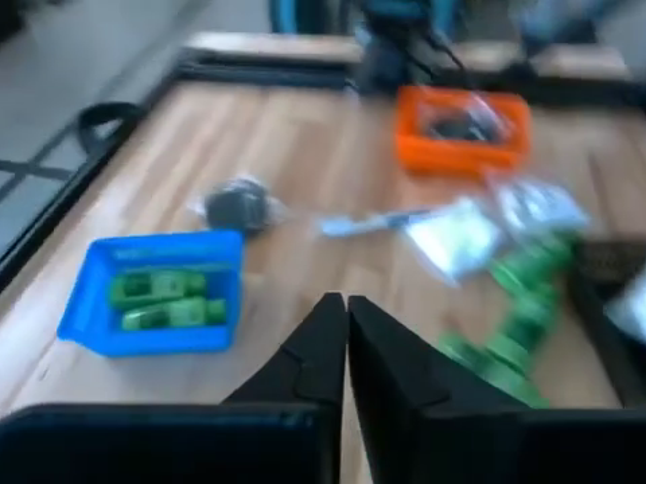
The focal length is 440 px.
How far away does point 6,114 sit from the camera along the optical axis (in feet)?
7.630

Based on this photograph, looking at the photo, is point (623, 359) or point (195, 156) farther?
point (195, 156)

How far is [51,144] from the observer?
2.125m

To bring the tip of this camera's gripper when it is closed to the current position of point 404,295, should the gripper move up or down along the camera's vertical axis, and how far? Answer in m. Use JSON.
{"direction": "down", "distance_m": 0.034}

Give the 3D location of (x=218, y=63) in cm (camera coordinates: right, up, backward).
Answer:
(-18.7, 31.9, -77.3)

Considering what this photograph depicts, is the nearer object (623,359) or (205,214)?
(623,359)

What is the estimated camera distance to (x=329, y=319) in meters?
0.088

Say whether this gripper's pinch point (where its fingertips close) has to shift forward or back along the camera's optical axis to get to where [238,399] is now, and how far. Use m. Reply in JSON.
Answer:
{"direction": "back", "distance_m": 0.051}

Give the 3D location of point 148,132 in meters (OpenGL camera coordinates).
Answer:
(-0.269, 0.169, -0.660)

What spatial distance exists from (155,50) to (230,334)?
290.2 cm

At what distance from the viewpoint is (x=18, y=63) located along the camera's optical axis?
272.9cm

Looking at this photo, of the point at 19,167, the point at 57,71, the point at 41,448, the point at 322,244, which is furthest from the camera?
the point at 57,71

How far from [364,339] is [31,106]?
2.929m

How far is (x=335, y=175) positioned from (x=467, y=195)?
16.7cm

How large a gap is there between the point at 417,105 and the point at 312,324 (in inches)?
22.02

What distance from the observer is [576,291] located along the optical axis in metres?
0.416

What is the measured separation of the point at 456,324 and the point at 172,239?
0.291m

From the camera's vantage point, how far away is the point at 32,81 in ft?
8.440

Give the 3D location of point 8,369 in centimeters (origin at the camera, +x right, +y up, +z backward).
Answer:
(-30.1, -12.2, -40.0)

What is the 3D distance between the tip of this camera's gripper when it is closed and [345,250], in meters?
0.380

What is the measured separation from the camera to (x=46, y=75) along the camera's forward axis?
2.605 metres

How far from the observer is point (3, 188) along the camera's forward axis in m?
1.909

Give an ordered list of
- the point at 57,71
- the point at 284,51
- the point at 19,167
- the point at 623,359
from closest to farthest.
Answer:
the point at 623,359, the point at 284,51, the point at 19,167, the point at 57,71

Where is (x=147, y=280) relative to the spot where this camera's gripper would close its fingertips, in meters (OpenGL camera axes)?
(-0.183, -0.019, -0.322)

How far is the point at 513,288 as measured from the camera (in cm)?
43.4

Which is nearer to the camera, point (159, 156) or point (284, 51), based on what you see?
point (159, 156)

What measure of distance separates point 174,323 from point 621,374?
0.386 metres
